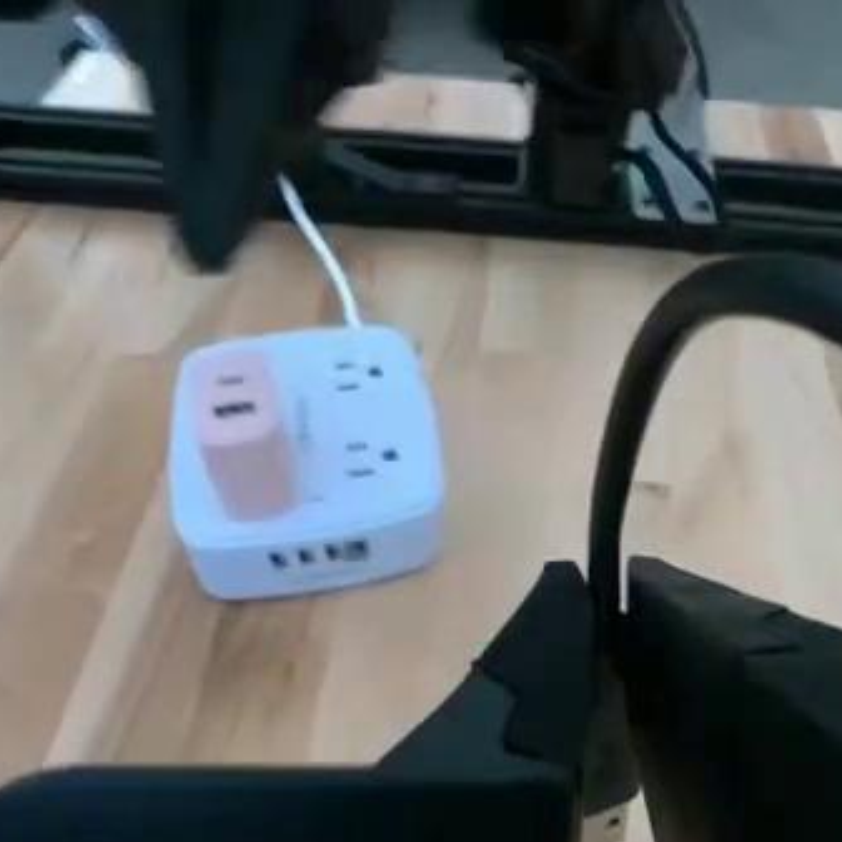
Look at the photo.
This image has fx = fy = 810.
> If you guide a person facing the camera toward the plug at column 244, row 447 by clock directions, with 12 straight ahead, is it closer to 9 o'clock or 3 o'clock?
3 o'clock
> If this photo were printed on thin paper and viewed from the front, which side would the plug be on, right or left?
left
